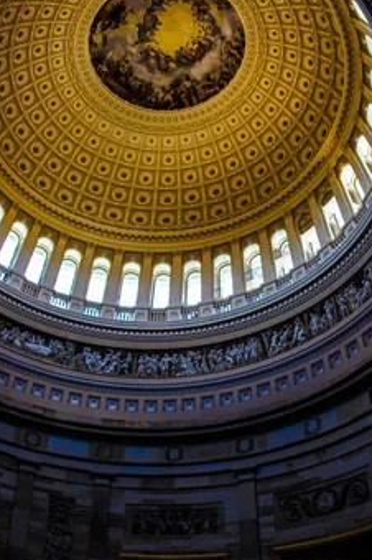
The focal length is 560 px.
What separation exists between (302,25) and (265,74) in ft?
9.98

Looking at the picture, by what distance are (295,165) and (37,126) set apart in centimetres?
1333

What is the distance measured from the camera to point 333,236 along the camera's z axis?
25.4 metres

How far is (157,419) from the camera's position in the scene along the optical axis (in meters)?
23.5

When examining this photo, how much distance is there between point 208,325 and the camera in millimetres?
25672

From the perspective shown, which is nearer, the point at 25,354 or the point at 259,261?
the point at 25,354

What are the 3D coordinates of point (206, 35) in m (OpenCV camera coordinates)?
(1.10, -12.37, 30.19)

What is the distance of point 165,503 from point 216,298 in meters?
10.3

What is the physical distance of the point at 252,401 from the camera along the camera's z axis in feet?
74.4

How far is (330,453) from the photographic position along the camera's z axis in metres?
19.1

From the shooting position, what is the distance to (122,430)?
2256 centimetres

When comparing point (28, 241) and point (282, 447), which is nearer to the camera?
point (282, 447)

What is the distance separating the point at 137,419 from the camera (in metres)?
23.5

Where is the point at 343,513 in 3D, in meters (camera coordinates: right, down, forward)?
(5.20, 7.70, 17.64)

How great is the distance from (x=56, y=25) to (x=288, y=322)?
1828 cm

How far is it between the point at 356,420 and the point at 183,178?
18.0m

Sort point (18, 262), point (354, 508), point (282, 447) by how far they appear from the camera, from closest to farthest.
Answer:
point (354, 508), point (282, 447), point (18, 262)

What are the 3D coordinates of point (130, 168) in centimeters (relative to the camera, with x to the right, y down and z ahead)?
(-299, -601, 3194)

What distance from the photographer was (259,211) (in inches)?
1166

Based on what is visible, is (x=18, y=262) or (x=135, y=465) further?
(x=18, y=262)

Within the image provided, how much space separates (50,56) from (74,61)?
3.95 feet

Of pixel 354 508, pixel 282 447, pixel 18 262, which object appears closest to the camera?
pixel 354 508

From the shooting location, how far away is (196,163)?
32.0 m
